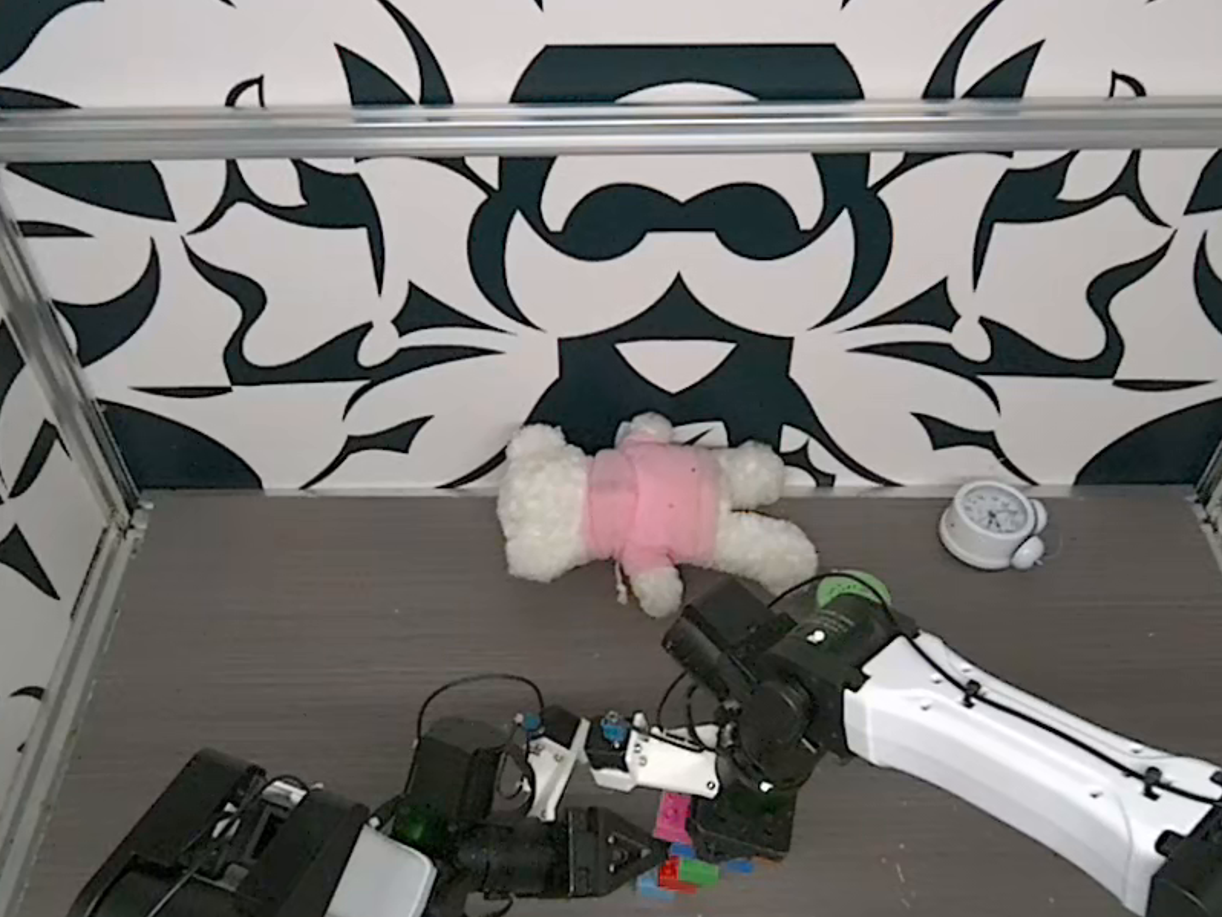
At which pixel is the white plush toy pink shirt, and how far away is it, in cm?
(648, 502), 109.8 cm
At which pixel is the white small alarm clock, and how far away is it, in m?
(994, 524), 1.160 m
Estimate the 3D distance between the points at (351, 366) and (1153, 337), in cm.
79.0
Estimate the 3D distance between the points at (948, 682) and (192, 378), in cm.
87.3
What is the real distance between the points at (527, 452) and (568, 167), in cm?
27.1
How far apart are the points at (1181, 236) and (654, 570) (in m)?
0.568
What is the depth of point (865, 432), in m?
1.214
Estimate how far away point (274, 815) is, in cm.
59.1
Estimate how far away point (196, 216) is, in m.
1.024
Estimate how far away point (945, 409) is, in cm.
121.0
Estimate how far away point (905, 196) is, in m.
1.018
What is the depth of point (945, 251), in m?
1.072
